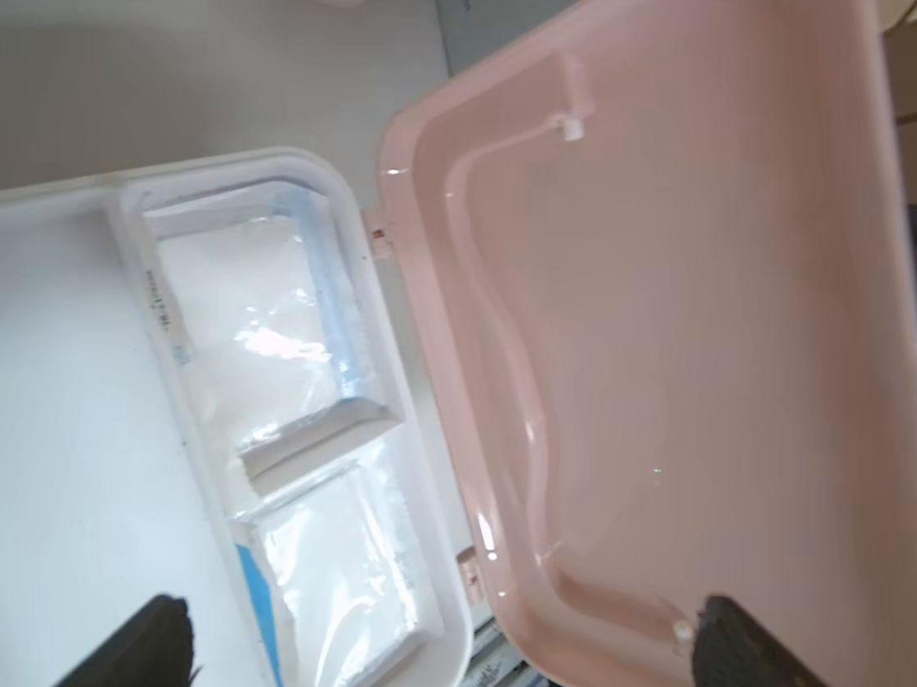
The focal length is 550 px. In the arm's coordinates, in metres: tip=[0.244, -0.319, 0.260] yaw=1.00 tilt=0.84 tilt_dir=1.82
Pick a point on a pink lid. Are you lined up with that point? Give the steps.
Pink lid: pixel (641, 194)
Spot straight below the gripper: (233, 499)
Gap right in the image ≈ 0.080 m
Gap up in the image ≈ 0.088 m
Image right, in the arm's axes = (cos(yaw), sin(yaw)) = (cos(1.00), sin(1.00)) = (0.540, 0.841)
Image up, in the arm's axes = (-sin(yaw), cos(yaw)) = (-0.841, 0.540)
Move = gap right * image right + gap up * image up = 0.080 * (0.540, 0.841) + 0.088 * (-0.841, 0.540) = (-0.031, 0.115) m
Target = tip + move = (0.244, -0.319) + (-0.031, 0.115) = (0.213, -0.204) m
Length of the move = sqrt((-0.031)^2 + 0.115^2) = 0.119 m
Lined up (within 0.02 m)? 0.119 >= 0.02, so no
